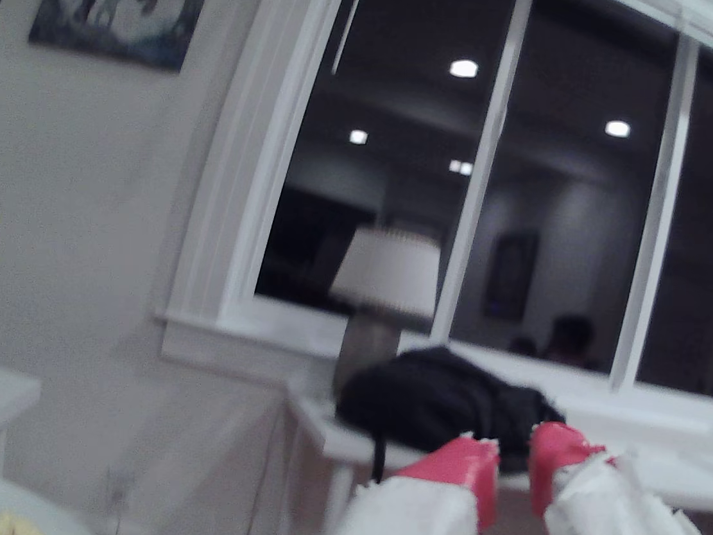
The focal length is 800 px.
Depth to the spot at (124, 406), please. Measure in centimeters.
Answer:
It's about 200.1 cm away.
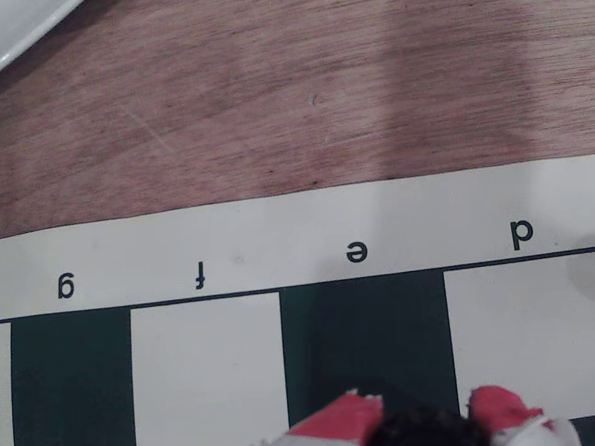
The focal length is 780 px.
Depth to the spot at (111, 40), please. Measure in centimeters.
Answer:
It's about 21.3 cm away.
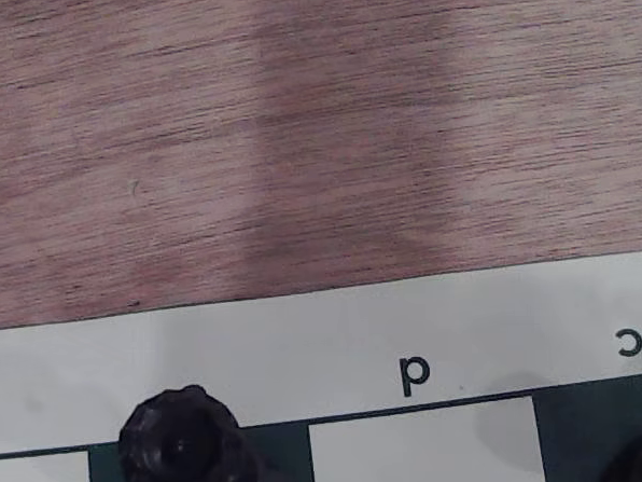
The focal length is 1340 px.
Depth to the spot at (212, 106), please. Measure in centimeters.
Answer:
It's about 24.4 cm away.
